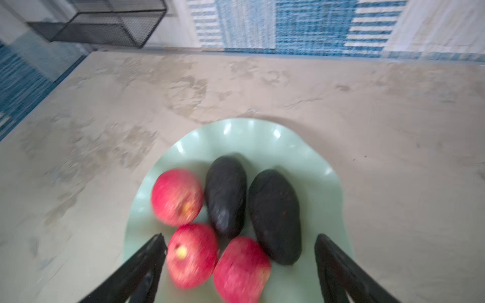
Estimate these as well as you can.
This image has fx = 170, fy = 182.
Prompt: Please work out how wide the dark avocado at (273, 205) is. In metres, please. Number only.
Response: 0.049

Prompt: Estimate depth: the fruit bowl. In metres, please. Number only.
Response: 0.224

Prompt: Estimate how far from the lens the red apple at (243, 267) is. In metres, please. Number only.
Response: 0.155

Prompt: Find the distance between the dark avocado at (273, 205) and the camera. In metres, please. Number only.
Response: 0.176

